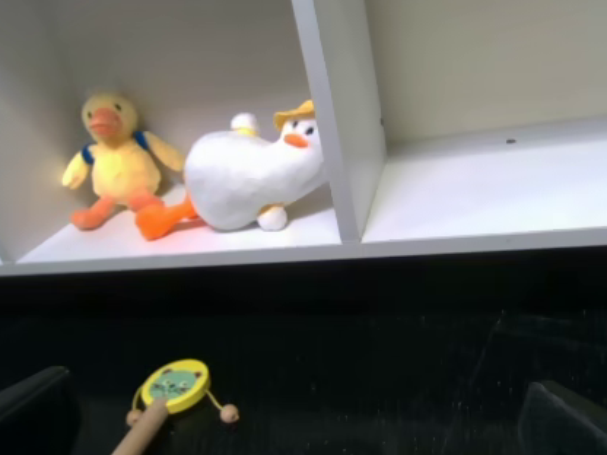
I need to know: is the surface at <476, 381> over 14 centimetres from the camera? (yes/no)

yes

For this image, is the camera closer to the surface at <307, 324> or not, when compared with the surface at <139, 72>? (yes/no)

yes

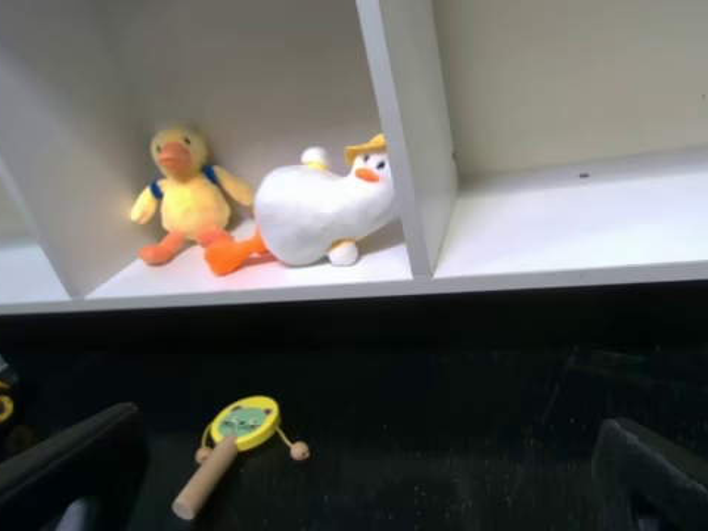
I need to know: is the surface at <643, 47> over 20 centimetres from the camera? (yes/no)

yes

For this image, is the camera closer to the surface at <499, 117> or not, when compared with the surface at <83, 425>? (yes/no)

no

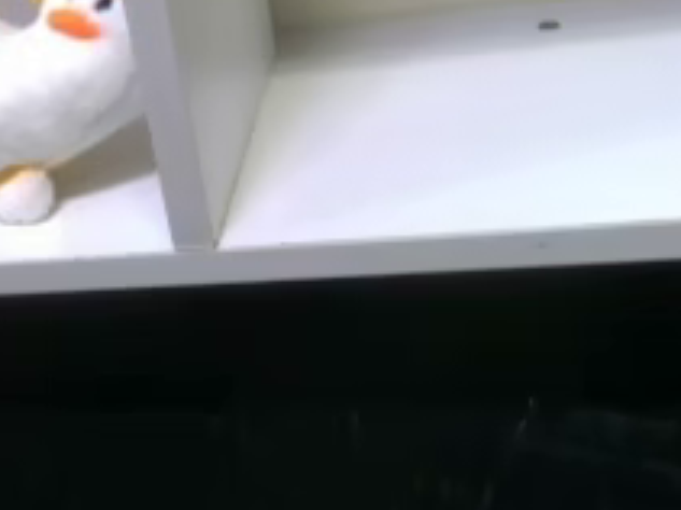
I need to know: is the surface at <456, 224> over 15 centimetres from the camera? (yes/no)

yes

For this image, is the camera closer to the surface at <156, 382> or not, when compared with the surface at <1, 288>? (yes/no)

no

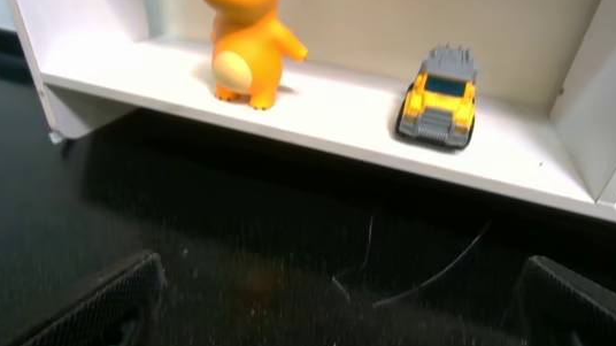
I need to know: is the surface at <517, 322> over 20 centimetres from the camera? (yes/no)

yes

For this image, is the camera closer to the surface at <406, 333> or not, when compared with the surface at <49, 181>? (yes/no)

yes

